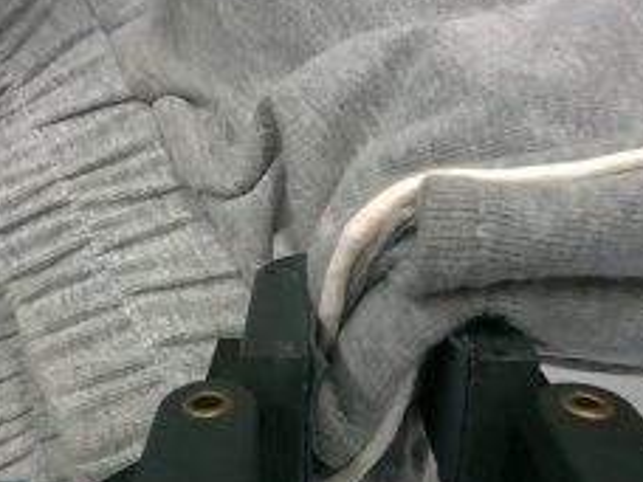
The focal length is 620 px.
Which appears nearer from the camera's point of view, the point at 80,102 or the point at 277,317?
the point at 277,317

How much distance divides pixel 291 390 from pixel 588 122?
1.94 inches

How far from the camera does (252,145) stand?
111mm

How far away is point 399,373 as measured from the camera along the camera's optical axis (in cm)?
8.1

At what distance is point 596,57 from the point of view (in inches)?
3.18

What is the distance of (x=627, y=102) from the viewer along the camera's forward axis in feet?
0.253

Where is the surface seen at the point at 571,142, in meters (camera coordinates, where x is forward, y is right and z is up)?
(0.077, 0.031, 0.012)

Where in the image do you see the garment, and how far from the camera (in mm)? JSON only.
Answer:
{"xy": [588, 105], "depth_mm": 78}

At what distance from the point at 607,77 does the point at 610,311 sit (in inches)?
1.17

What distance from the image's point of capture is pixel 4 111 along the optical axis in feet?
0.450

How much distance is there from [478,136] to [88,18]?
0.106m

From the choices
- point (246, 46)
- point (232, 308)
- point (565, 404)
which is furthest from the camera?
point (246, 46)

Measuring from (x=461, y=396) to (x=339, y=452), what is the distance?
2.1 centimetres

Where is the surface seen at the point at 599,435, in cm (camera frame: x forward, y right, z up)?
(6.2, 2.8, -2.0)

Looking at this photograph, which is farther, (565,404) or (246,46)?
(246,46)

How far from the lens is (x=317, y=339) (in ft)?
0.281

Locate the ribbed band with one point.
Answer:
(40, 260)

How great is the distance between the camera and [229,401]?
2.62 inches

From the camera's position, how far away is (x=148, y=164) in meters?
0.128
